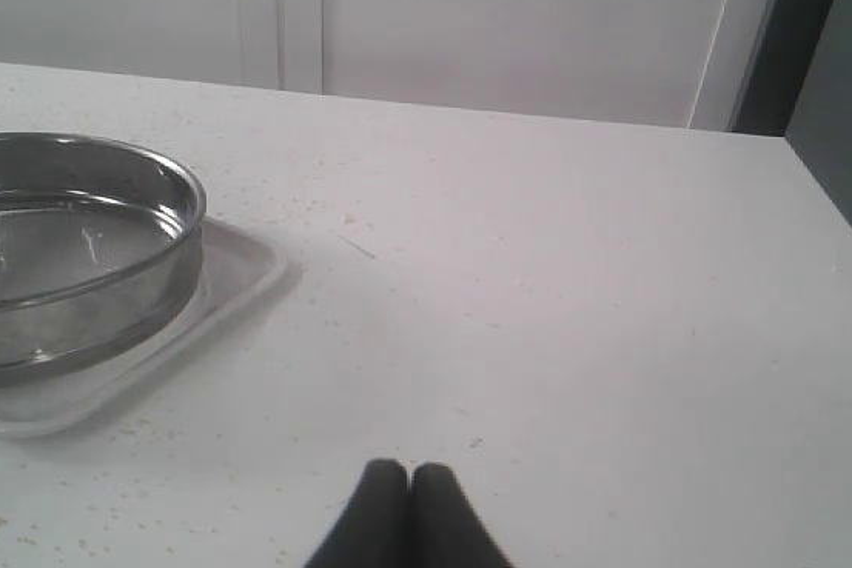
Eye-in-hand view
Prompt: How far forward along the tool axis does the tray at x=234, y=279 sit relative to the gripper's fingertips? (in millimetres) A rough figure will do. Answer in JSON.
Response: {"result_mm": 337}

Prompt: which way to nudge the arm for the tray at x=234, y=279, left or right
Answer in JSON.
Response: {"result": "left"}

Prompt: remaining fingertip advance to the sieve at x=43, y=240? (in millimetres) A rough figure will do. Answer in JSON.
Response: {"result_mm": 352}

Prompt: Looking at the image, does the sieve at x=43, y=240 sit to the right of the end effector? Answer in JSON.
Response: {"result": false}

